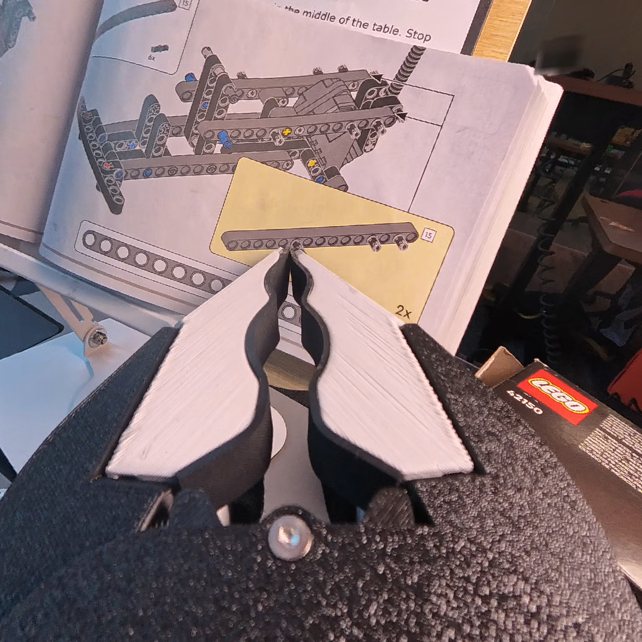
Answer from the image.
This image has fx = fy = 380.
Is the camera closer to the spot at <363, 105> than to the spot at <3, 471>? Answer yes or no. Yes.
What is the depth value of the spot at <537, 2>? 250.1 centimetres.
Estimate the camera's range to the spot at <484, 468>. 6.9 centimetres.
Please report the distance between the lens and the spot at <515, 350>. 178.4 centimetres.
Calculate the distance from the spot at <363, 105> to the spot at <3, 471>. 31.4 centimetres.
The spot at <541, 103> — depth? 13.4 centimetres.
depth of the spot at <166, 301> 15.6 centimetres.
